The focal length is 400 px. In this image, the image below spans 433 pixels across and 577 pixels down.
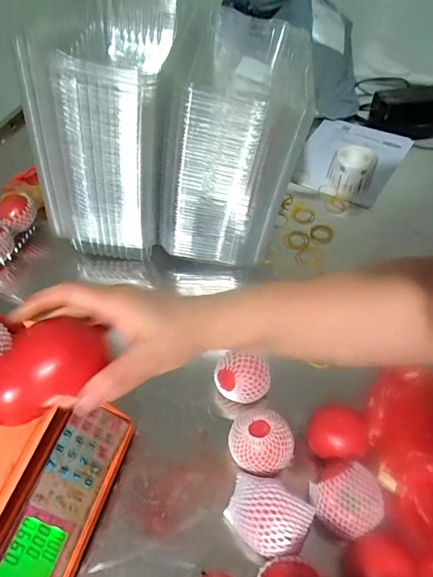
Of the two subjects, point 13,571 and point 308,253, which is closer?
point 13,571

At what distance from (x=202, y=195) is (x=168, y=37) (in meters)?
0.267

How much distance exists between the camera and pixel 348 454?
17.92 inches

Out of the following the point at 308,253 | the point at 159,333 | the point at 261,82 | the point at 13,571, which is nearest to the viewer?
the point at 159,333

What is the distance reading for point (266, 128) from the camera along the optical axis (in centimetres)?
49.1

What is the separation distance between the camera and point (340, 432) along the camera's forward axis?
1.527 ft

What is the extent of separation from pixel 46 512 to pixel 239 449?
21.0cm

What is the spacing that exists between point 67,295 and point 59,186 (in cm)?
36.5

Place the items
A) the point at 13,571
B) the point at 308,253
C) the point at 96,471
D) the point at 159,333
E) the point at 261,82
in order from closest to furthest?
the point at 159,333, the point at 13,571, the point at 96,471, the point at 261,82, the point at 308,253

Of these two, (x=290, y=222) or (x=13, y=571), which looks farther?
(x=290, y=222)

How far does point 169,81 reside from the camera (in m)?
0.468

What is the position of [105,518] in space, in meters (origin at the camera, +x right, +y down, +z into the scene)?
(-0.126, 0.262, 0.459)

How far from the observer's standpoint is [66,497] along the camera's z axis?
420mm

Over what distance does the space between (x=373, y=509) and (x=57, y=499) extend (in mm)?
321

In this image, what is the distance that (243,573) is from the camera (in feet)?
1.380

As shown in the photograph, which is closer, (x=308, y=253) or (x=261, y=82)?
(x=261, y=82)

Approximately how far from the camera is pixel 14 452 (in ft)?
1.274

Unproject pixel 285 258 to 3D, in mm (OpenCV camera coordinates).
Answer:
(122, -54, 713)

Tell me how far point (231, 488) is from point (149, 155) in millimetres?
435

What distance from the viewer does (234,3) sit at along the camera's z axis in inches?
42.39

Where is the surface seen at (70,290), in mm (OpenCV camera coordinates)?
(-107, 2, 294)

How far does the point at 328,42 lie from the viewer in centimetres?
94.2

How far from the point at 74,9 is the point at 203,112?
34.7 centimetres
